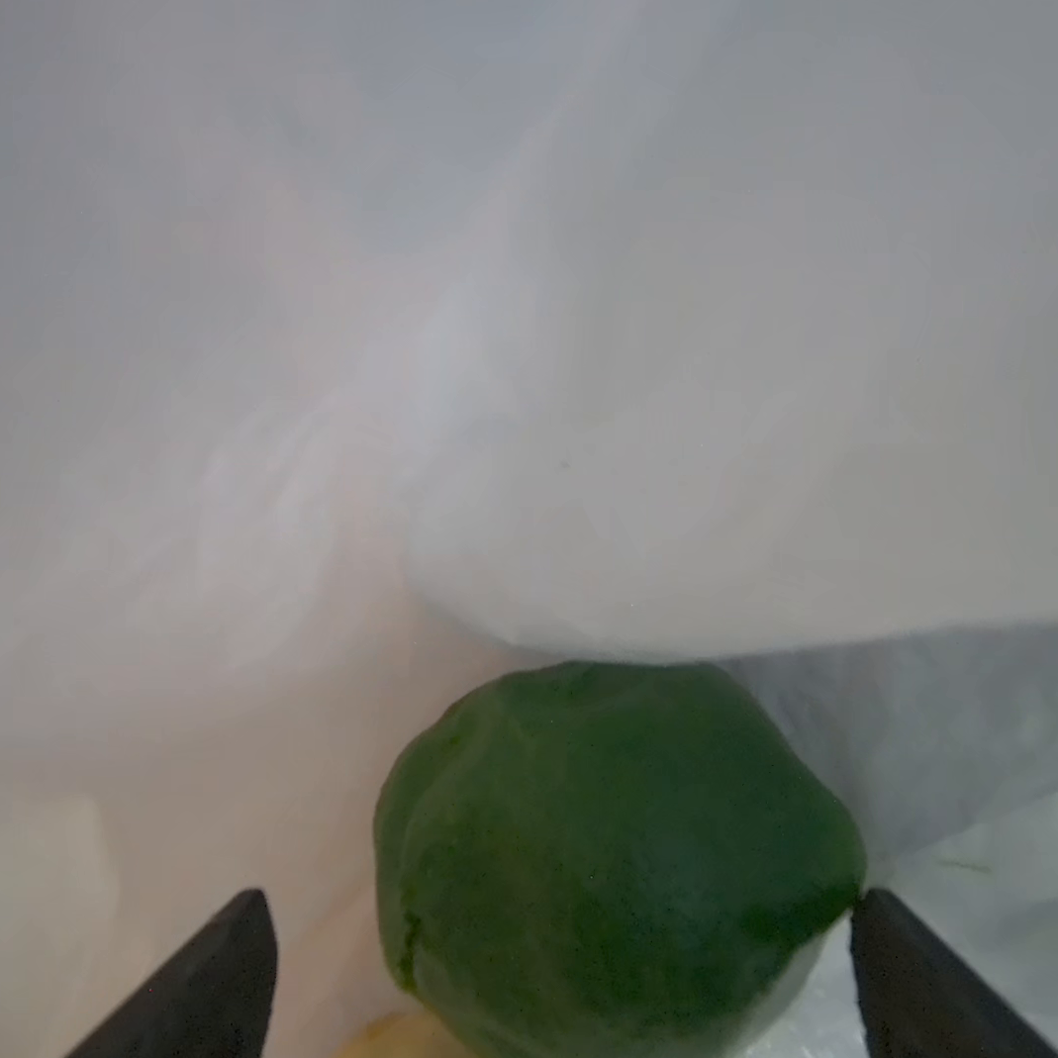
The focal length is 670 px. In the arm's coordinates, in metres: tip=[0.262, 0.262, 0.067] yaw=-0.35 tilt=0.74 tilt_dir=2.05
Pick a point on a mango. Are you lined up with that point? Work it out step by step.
Mango: at (610, 871)
Where the gripper would land if lowered vertically: (555, 923)
Error right in the image: about 0.010 m
Error up in the image: about 0.010 m
Image right, in the arm's axes = (cos(yaw), sin(yaw)) = (cos(-0.35), sin(-0.35)) = (0.939, -0.343)
Image up, in the arm's axes = (-sin(yaw), cos(yaw)) = (0.343, 0.939)
Move = error right * image right + error up * image up = 0.010 * (0.939, -0.343) + 0.010 * (0.343, 0.939) = (0.013, 0.006) m
Goal = tip + move = (0.262, 0.262) + (0.013, 0.006) = (0.275, 0.268) m
Distance to move = sqrt(0.013^2 + 0.006^2) = 0.014 m
Lined up (within 0.02 m)? 0.014 < 0.02, so yes
